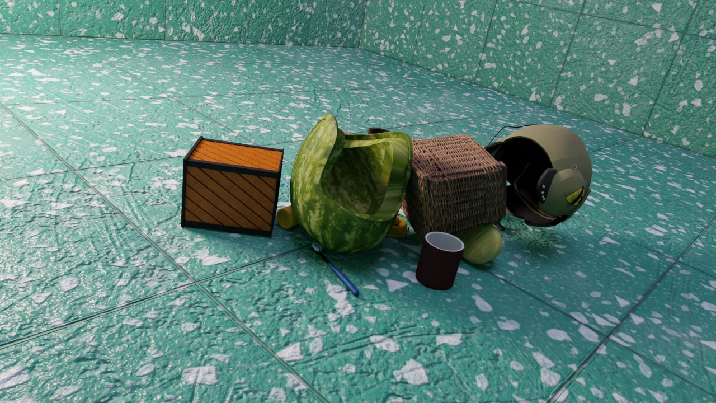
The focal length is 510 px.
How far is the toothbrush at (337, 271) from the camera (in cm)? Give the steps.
Edges: (312, 243), (358, 295)
True size across the line of sight ~ 12.6 cm
Apparent size = sqrt((358 - 312)**2 + (295 - 243)**2) = 69 px
Distance from the camera = focal length * true size / apparent size = 510 * 12.6 / 69 = 93.1 cm
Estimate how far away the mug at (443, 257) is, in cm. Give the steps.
Edges: (447, 233), (430, 288)
True size across the line of sight ~ 10.8 cm
Apparent size = sqrt((447 - 430)**2 + (288 - 233)**2) = 58 px
Distance from the camera = focal length * true size / apparent size = 510 * 10.8 / 58 = 95.0 cm
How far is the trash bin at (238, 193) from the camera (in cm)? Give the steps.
Edges: (182, 180), (278, 192)
True size across the line of sight ~ 19.4 cm
Apparent size = sqrt((278 - 182)**2 + (192 - 180)**2) = 97 px
Distance from the camera = focal length * true size / apparent size = 510 * 19.4 / 97 = 102.0 cm
